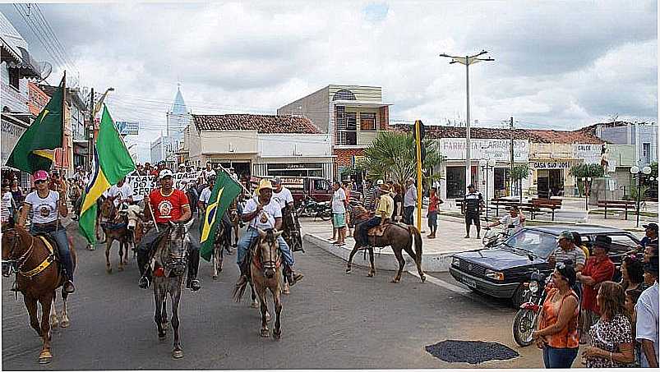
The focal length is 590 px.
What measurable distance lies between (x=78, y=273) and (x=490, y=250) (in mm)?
8552

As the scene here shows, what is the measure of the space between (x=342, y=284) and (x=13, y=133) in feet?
55.6

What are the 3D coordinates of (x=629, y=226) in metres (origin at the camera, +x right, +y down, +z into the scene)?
(11.12, 1.50, 21.92)

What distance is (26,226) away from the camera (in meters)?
8.55

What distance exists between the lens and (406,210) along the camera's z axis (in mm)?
18375

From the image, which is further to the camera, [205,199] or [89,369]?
[205,199]

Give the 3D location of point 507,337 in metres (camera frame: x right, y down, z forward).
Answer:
(2.43, 2.08, 8.08)

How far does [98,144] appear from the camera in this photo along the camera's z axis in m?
8.73

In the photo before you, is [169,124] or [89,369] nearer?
[89,369]

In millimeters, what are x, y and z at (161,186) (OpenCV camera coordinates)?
(-2518, 0, 8812)

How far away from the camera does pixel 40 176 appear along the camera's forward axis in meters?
8.80

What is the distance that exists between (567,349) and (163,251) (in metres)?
4.80

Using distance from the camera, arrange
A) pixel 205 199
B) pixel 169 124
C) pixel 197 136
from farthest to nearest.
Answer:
pixel 169 124
pixel 197 136
pixel 205 199

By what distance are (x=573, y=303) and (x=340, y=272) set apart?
811 centimetres

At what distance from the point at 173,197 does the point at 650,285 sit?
6.29m

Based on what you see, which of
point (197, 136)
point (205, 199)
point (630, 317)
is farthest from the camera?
point (197, 136)

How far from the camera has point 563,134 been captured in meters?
53.0

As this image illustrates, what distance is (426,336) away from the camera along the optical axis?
8.22 metres

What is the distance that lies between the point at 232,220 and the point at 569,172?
127 feet

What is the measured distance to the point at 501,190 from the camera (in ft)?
143

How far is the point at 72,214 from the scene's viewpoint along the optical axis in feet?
76.4

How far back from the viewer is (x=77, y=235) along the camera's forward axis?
18.9 metres
